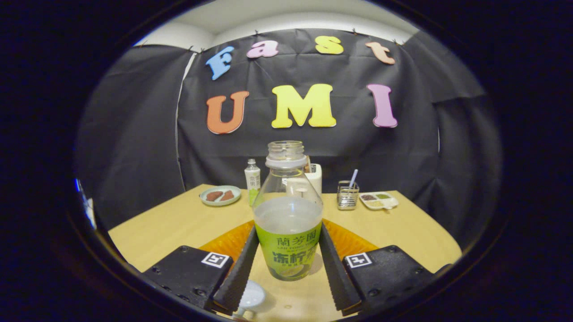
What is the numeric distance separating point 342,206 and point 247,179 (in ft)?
1.251

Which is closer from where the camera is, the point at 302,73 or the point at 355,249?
the point at 355,249

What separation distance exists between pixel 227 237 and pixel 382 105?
34.64 inches

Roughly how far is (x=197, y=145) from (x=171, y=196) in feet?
1.639

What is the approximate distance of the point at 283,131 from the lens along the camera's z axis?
0.742 m

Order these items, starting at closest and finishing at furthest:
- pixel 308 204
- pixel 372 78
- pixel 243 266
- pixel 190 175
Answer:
pixel 243 266 → pixel 308 204 → pixel 372 78 → pixel 190 175

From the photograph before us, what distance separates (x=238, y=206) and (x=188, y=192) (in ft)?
1.173

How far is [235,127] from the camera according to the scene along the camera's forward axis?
0.773 m

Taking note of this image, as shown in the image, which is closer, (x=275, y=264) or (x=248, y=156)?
(x=275, y=264)

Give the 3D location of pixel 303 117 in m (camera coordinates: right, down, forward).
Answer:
(0.069, -0.277, 0.716)

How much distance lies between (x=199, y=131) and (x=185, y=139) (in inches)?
6.30

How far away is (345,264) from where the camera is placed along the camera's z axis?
0.062m

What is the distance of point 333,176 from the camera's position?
0.732 meters

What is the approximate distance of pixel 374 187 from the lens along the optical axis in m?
0.697

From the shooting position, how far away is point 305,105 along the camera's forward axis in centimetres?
70.5

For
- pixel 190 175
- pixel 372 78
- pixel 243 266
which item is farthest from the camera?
pixel 190 175

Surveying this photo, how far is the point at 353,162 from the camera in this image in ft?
2.306

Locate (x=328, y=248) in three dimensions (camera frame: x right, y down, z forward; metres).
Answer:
(0.030, 0.076, 0.092)

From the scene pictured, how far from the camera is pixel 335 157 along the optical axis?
714mm

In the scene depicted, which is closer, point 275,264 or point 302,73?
point 275,264

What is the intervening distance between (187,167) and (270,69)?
93.9cm

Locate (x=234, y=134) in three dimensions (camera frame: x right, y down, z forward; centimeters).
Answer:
(-32.6, -19.5, 77.9)

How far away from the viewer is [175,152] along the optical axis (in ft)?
2.687
